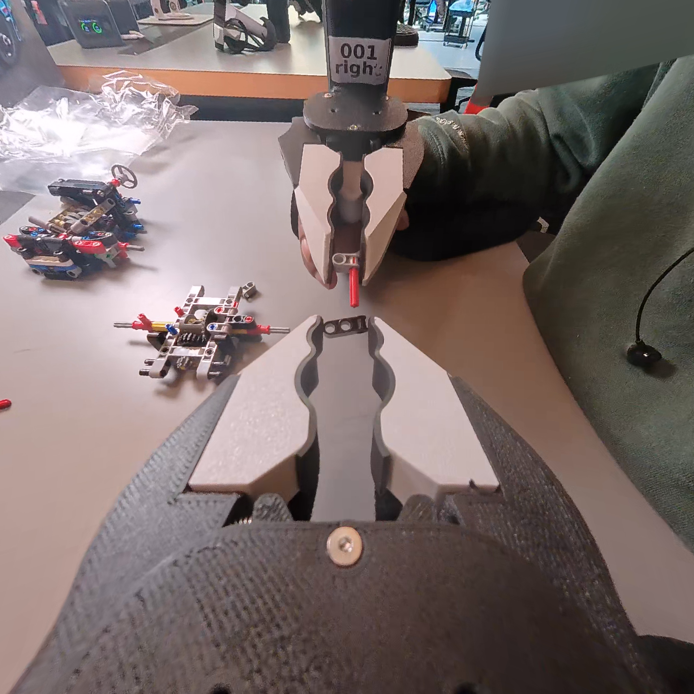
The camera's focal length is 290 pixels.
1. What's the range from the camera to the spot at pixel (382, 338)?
Roughly 11.5 cm
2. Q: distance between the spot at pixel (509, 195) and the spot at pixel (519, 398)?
Roughly 23.4 cm
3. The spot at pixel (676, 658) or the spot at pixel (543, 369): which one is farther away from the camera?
The spot at pixel (543, 369)
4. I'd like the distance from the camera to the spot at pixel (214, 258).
Roughly 29.4 cm
